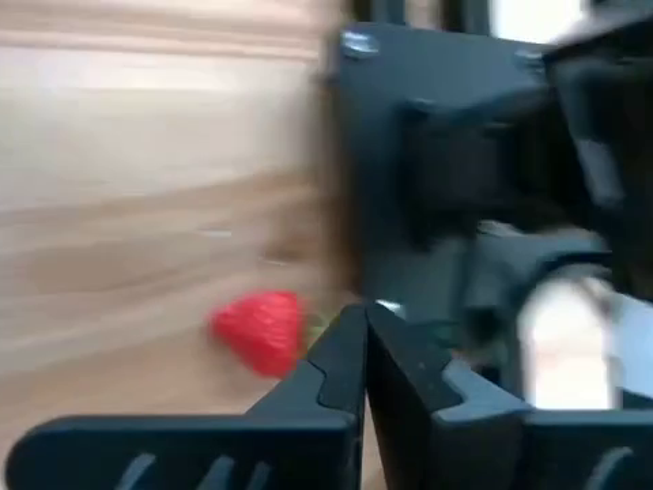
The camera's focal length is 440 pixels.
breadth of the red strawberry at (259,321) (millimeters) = 33
